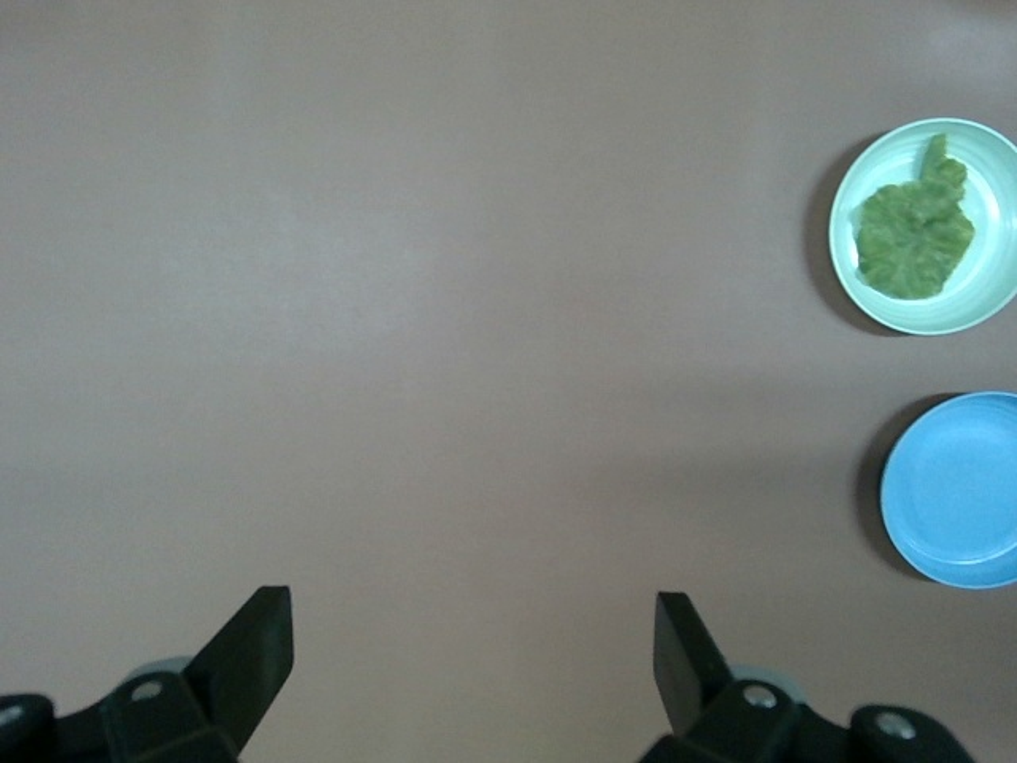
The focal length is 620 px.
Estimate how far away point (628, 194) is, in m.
0.595
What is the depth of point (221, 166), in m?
0.594
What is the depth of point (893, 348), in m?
0.608
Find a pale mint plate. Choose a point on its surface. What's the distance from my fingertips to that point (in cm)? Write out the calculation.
Where the fingertips would meet: pixel (474, 621), depth ≈ 16.4 cm
Pale mint plate: pixel (979, 286), depth ≈ 59.0 cm
Ahead = object depth - fingertip depth = 59.0 - 16.4 = 42.6 cm
Right of the fingertips ≈ 46.1 cm
Down from the fingertips ≈ -16.1 cm
Total distance = √(ahead² + right² + down²) = √(42.6² + 46.1² + (-16.1)²) = 64.8 cm
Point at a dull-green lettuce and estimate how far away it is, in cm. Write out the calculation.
Location: (916, 234)
Edges: (885, 187), (957, 263)
Size in the image = √((957 - 885)² + (263 - 187)²) = 105 px
Real size ≈ 10.3 cm
Depth = focal length × real size / size in the image = 620 × 10.3 / 105 = 60.8 cm
